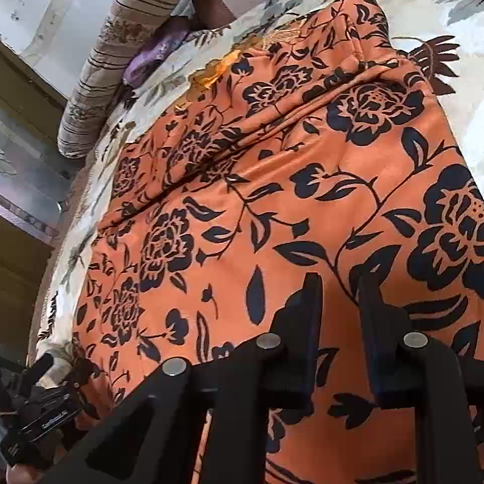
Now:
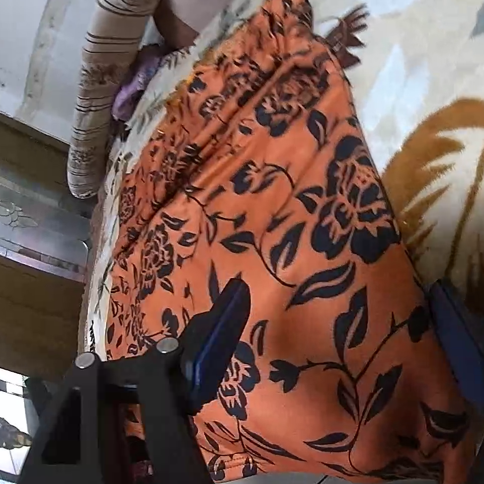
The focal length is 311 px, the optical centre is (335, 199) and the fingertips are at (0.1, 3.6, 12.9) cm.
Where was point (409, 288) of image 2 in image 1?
out of view
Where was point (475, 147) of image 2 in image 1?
out of view
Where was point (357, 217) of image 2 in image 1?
[473, 251]
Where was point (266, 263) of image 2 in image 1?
[343, 283]
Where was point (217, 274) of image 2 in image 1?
[263, 284]
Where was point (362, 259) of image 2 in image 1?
[477, 295]
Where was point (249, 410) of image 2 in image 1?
[286, 443]
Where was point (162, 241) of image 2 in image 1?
[179, 229]
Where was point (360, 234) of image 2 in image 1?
[477, 268]
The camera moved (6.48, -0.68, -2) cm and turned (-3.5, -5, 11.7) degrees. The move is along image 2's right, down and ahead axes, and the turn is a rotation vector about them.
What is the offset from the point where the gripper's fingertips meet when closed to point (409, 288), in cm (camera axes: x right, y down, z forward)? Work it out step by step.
Same point in image 1: out of view, so can't triangulate
Estimated depth: about 11.5 cm
Right of the camera: about 2.9 cm
Down from the camera: about 3.5 cm
From the fingertips = (right, down, depth) - fingertips = (2.9, 3.5, 11.5) - (0.1, 3.6, 12.9) = (2.8, -0.1, -1.4) cm
Between the fingers? maybe
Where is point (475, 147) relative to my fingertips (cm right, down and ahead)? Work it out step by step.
Same point in image 1: out of view, so can't triangulate
Estimated depth: about 12.6 cm
Right of the camera: about 6.2 cm
Down from the camera: about -2.3 cm
From the fingertips = (right, down, depth) - fingertips = (6.2, -2.3, 12.6) - (0.1, 3.6, 12.9) = (6.1, -5.9, -0.3) cm
Between the fingers? no
